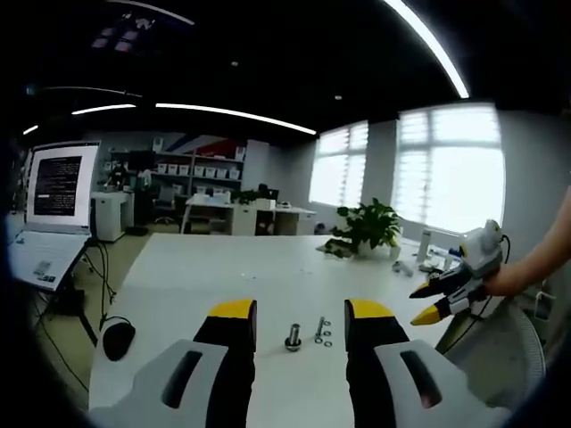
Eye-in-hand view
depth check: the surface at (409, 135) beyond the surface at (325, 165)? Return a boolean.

False

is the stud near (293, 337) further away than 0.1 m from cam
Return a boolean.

True

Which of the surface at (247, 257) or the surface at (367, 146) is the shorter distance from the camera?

The surface at (247, 257).

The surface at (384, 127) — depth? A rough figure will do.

2.8 m.

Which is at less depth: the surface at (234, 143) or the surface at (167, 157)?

The surface at (167, 157).

